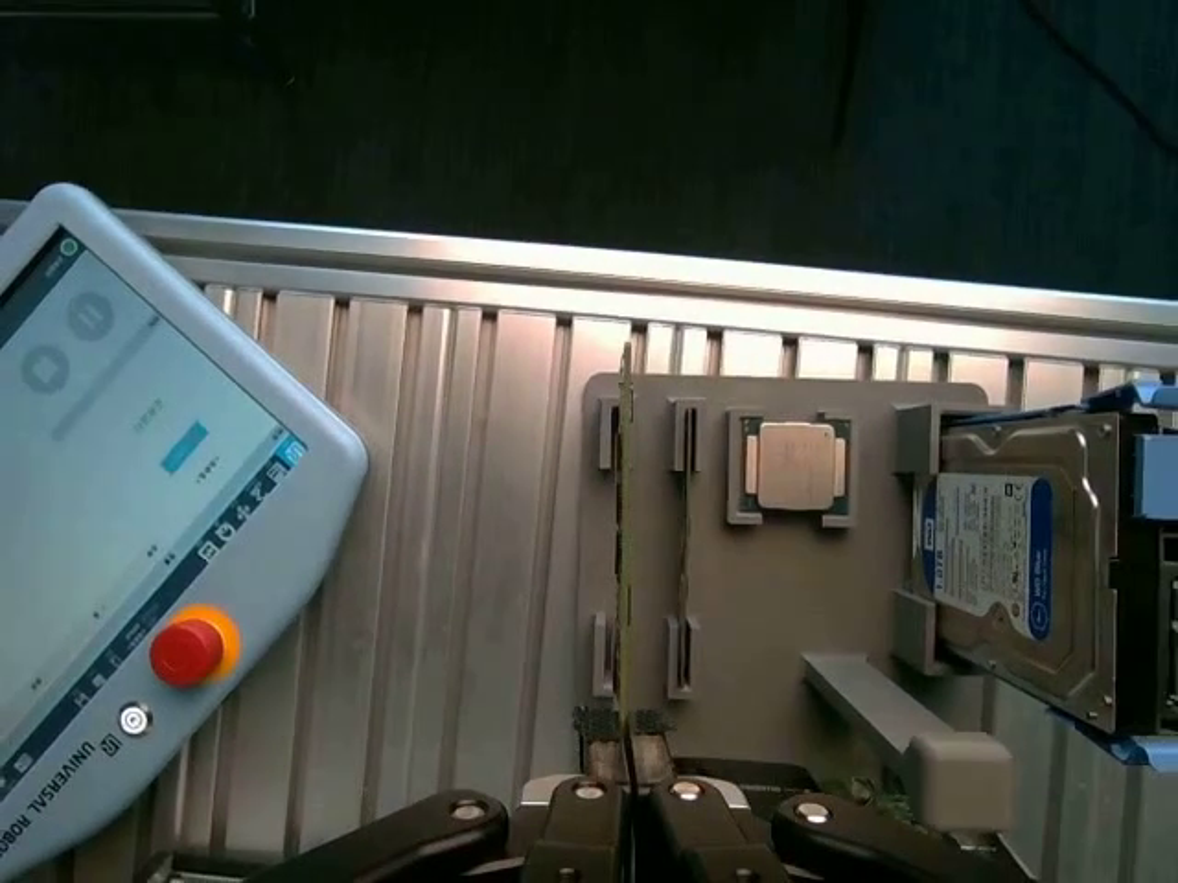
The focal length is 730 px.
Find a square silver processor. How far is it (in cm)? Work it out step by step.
Location: (796, 451)
Edge pixels: (798, 424), (798, 510)
Size in pixels = 510 - 424 = 86 px
Physical size ≈ 4.3 cm
Distance from the camera = focal length * physical size / size in pixels = 730 * 4.3 / 86 = 36.5 cm
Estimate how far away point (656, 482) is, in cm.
37.5
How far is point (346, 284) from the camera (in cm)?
38.6
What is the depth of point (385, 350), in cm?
38.5
